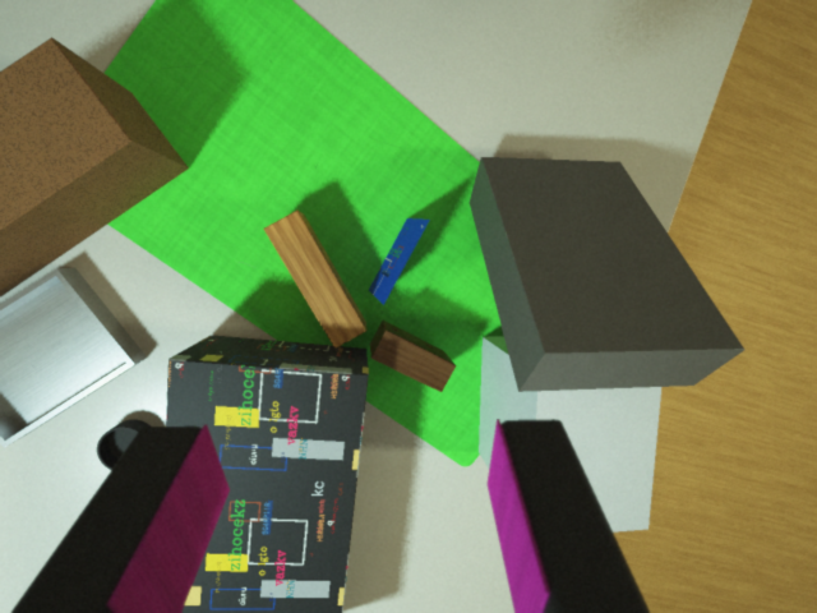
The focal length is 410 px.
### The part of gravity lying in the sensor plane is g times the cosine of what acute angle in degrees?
80

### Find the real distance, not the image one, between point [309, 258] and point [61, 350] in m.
0.213

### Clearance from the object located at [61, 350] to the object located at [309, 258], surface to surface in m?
0.141

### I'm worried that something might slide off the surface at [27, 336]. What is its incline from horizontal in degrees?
0

